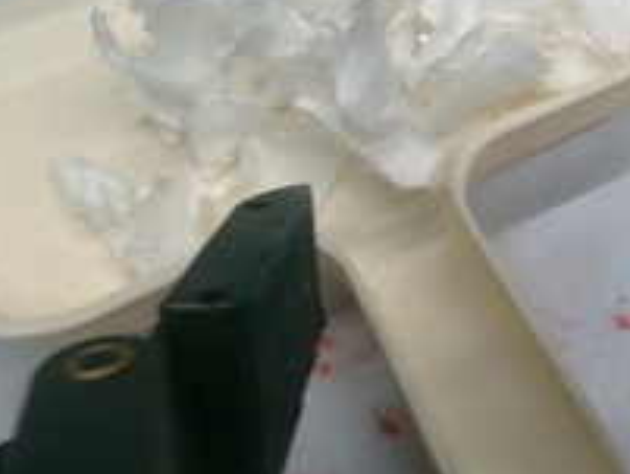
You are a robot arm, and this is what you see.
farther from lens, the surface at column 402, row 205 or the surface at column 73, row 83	the surface at column 73, row 83
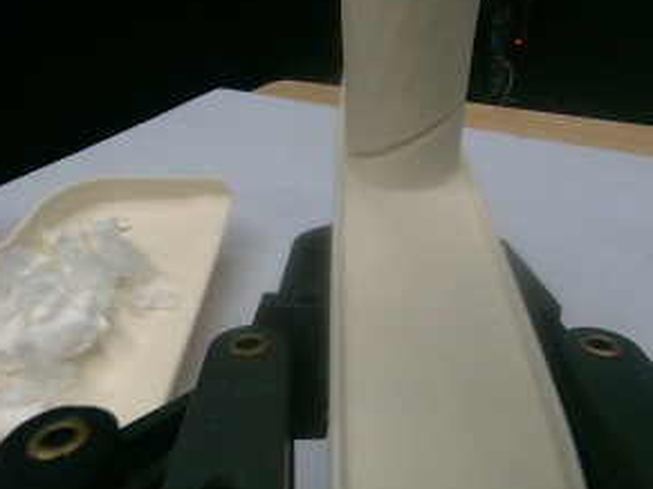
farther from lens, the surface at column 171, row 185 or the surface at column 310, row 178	the surface at column 310, row 178
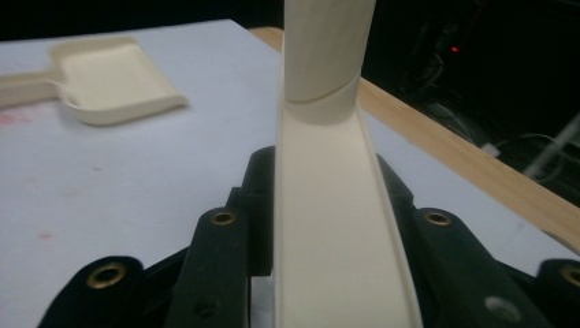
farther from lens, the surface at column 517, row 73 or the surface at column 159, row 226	the surface at column 517, row 73
